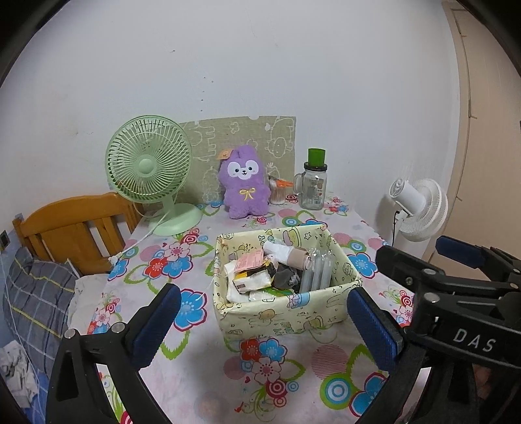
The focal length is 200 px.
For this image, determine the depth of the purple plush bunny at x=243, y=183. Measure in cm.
55.5 centimetres

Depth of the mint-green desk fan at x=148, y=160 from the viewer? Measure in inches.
14.2 inches

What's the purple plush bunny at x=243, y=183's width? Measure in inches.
5.0 inches

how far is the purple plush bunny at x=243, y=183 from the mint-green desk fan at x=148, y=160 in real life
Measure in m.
0.272 metres

